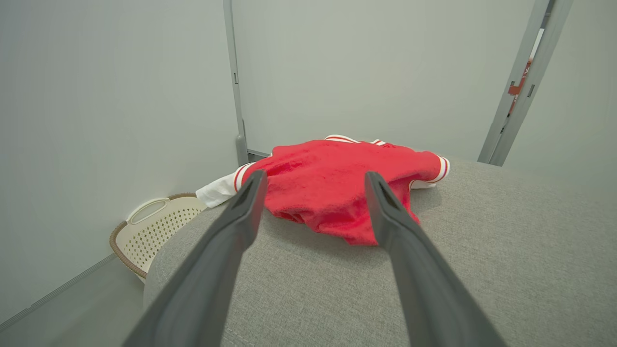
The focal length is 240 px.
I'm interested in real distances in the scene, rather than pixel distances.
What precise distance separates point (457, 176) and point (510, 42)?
0.491 m

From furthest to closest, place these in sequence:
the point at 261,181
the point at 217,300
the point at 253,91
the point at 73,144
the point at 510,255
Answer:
the point at 253,91
the point at 73,144
the point at 510,255
the point at 261,181
the point at 217,300

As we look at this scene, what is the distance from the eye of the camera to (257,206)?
8.8 cm

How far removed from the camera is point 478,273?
241mm

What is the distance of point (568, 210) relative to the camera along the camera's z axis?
324 mm

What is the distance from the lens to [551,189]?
381 millimetres

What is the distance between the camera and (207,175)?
2.625 feet

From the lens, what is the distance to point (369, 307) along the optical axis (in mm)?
220

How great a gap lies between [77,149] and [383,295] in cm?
64.2

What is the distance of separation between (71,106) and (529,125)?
1140mm

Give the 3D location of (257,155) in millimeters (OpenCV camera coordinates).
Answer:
(-250, -55, 1170)

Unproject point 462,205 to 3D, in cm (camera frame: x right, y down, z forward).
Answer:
(22.1, 5.5, 33.3)

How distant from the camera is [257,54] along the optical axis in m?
0.945

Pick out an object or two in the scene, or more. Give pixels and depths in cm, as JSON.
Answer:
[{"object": "garment", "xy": [338, 188], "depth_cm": 25.1}]

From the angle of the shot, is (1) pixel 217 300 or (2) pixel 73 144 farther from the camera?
(2) pixel 73 144

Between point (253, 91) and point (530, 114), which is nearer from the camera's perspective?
point (530, 114)

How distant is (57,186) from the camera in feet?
1.531

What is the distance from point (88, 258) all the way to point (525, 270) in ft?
2.749
